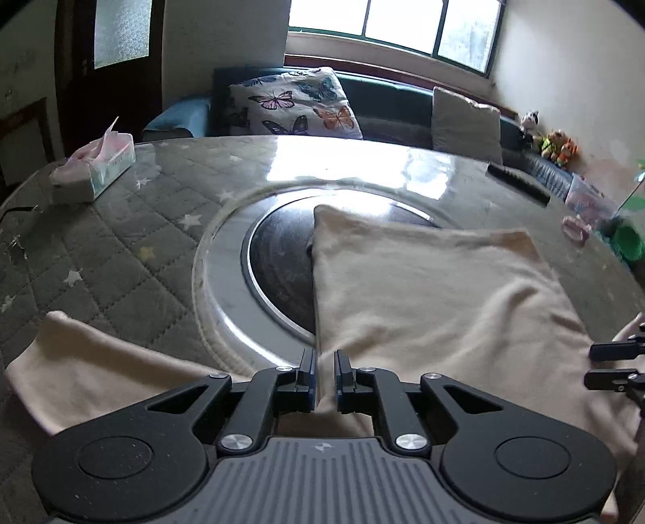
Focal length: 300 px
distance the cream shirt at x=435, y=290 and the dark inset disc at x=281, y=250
5.5 inches
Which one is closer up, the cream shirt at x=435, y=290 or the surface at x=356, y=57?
The cream shirt at x=435, y=290
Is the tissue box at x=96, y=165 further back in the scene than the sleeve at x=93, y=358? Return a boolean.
True
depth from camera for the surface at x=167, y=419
2.5 inches
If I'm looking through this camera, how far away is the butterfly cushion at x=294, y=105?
50.8 inches
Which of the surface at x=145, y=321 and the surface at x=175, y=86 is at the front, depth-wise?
The surface at x=145, y=321
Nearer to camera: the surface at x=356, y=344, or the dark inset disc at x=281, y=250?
The surface at x=356, y=344
